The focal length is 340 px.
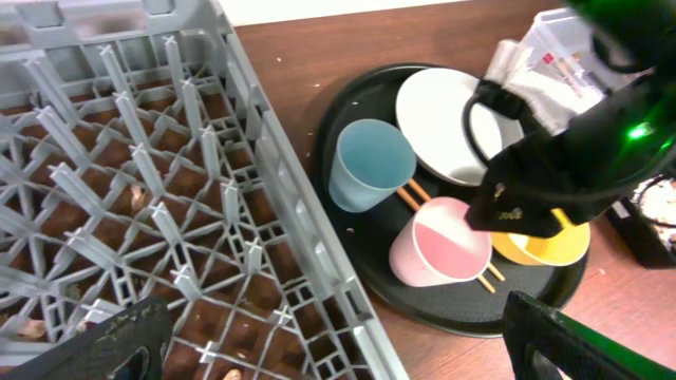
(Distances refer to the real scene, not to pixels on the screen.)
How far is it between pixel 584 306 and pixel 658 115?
30.8 cm

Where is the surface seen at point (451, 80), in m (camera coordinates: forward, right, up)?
(0.498, 0.164, 0.160)

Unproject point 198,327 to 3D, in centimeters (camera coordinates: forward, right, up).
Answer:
(29.9, -12.4, -12.0)

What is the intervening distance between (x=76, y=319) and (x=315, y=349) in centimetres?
19.7

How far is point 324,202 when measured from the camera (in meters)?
0.378

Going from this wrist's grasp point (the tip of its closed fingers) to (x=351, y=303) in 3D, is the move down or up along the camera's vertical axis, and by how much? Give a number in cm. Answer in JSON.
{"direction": "down", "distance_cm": 5.3}

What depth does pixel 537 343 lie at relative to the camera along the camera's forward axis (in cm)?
8.0

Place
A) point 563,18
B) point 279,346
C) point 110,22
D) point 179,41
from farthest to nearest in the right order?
point 563,18
point 179,41
point 110,22
point 279,346

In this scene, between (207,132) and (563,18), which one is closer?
(207,132)

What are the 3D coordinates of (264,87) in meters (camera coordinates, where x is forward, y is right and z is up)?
(0.434, -0.094, 0.131)

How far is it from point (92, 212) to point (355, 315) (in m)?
0.247

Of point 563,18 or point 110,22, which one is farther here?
point 563,18

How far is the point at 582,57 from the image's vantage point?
612 mm

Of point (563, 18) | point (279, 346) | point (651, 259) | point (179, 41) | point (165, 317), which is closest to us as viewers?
point (165, 317)

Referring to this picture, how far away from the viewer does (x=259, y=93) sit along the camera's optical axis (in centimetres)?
31.0

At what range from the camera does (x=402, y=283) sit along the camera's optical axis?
14.24 inches

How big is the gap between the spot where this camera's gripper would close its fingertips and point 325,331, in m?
0.240

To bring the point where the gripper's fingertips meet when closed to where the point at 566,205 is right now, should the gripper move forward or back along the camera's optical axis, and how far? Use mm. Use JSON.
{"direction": "forward", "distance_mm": 134}

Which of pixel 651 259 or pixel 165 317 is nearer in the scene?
pixel 165 317

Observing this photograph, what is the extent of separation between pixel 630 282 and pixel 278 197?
0.461 metres

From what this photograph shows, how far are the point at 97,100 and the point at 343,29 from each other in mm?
341

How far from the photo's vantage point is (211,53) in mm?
390

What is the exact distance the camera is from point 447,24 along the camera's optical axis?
58.5 cm

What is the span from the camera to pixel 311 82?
456 mm

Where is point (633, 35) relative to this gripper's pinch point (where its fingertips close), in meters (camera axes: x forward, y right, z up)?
(0.080, 0.153, 0.114)

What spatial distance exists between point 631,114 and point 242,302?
0.320 meters

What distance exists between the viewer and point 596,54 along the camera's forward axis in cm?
20.7
